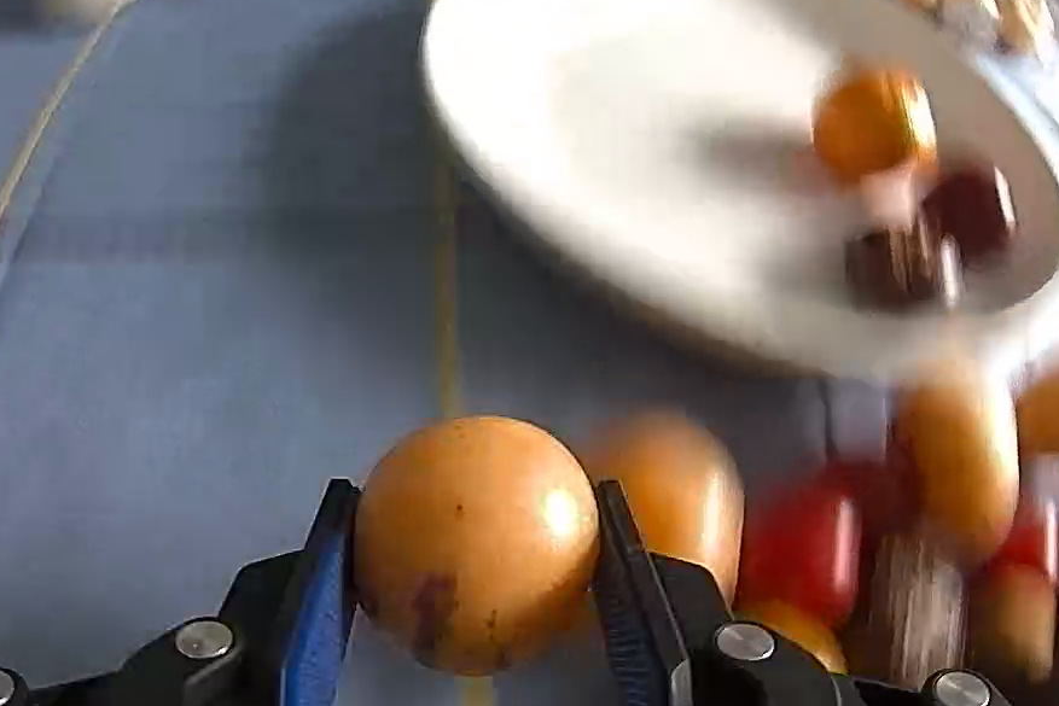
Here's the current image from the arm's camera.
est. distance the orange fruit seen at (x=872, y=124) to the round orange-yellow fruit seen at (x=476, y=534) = 211 mm
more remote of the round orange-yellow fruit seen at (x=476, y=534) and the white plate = The white plate
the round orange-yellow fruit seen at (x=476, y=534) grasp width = 36 mm
